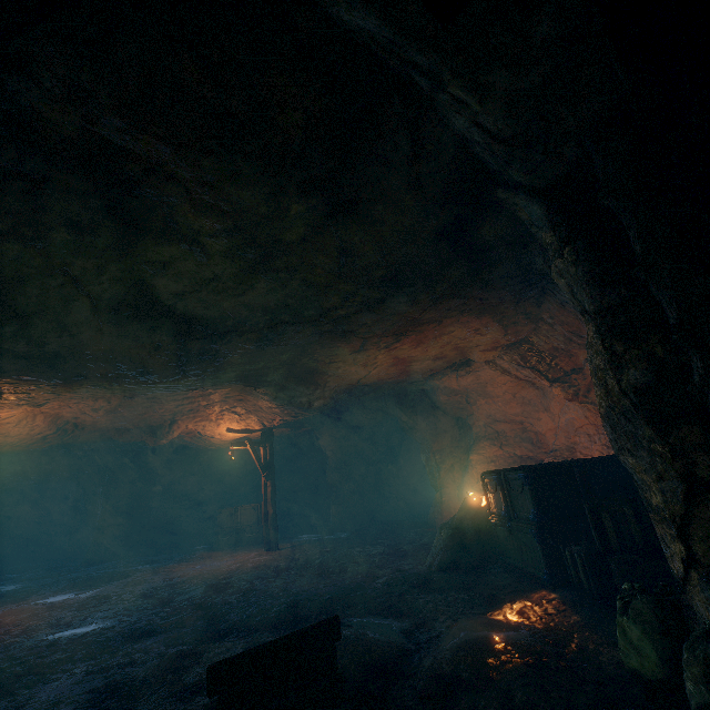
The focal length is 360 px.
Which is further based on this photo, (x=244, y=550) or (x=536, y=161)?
(x=244, y=550)

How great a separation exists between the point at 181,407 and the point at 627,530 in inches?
494

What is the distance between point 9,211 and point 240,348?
12.8 feet

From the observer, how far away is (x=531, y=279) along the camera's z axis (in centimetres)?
648

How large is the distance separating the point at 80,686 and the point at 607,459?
844 cm

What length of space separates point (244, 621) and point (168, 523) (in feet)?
52.1

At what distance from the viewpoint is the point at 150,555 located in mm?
17391

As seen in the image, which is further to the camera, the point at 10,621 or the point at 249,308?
the point at 10,621

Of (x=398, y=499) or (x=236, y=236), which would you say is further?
(x=398, y=499)

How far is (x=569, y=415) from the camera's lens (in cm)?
970

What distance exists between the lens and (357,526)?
52.8 ft

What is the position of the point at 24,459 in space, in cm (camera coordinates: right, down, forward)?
(-1503, 478, 1617)

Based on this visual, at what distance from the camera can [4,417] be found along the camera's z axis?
10.5 meters

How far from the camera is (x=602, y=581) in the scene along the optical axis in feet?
16.0

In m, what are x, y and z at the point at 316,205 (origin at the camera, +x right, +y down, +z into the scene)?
(-0.44, -1.70, 4.04)

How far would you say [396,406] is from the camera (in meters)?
14.0

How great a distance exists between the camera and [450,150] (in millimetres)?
3711

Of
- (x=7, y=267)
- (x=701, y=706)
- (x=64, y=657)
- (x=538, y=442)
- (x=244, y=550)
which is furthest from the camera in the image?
(x=244, y=550)

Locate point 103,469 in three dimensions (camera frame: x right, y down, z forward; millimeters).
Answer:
(-13172, 6019, 18609)

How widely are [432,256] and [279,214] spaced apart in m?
2.40

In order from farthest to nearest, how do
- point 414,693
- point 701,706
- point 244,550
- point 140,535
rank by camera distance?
point 140,535 → point 244,550 → point 414,693 → point 701,706

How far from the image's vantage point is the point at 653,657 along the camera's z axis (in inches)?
115

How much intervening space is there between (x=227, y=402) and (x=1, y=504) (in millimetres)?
20796
